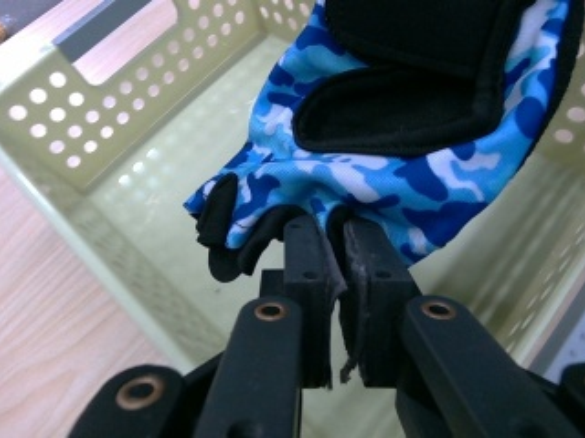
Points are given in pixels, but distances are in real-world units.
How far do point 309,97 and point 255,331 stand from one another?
0.210 feet

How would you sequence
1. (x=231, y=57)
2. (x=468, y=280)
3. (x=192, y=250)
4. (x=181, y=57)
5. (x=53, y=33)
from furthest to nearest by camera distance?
1. (x=53, y=33)
2. (x=231, y=57)
3. (x=181, y=57)
4. (x=192, y=250)
5. (x=468, y=280)

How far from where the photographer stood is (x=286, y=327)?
2.50 inches

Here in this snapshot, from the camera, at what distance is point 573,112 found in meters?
0.195

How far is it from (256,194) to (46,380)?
204 mm

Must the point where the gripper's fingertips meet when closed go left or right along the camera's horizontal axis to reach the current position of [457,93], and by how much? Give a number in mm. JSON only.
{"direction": "right", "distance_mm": 27}

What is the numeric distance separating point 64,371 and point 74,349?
1.2cm

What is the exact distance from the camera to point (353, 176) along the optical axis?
0.292ft

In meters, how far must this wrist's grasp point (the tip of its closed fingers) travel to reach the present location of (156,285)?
0.127

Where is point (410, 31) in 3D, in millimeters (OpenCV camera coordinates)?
(27, -43, 91)

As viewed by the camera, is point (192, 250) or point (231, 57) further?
point (231, 57)

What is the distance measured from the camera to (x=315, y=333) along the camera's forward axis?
0.243 feet

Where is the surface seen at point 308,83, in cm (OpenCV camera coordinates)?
(0.4, -3.7, 10.7)

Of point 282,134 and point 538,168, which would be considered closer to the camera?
point 282,134

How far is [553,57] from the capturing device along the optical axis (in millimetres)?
80

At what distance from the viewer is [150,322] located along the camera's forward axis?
0.454 feet

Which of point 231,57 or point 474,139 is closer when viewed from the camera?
point 474,139

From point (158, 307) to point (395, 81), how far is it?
0.414ft

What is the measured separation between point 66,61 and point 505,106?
24.6cm

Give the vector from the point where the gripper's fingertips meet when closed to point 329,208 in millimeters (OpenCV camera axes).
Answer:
(-2, -10, -16)

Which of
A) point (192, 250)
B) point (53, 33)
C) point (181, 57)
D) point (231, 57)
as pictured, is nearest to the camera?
point (192, 250)

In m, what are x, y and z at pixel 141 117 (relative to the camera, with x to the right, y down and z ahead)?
(-0.109, -0.073, 0.287)

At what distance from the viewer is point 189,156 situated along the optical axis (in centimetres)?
28.0

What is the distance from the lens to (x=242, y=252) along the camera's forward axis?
4.09 inches

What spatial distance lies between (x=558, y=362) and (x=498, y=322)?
91 mm

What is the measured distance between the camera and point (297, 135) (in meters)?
0.101

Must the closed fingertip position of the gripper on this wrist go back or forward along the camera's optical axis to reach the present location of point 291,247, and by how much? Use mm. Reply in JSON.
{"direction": "back", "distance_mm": 28}
